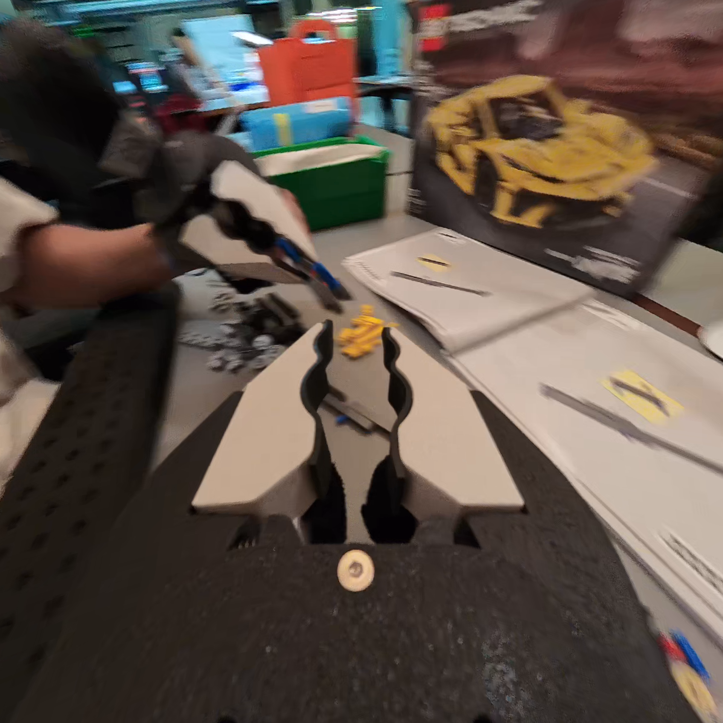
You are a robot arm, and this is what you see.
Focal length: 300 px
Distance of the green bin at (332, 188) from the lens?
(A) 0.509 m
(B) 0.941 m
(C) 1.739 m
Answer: A
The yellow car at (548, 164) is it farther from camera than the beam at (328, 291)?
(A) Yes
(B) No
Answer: A
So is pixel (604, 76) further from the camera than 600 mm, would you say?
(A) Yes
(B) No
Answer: B
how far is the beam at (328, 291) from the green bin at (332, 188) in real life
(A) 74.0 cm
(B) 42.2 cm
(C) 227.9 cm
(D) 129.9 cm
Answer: B
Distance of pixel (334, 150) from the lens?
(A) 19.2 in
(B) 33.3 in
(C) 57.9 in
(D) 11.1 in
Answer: A
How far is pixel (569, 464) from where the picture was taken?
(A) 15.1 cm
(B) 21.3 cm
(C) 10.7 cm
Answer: B
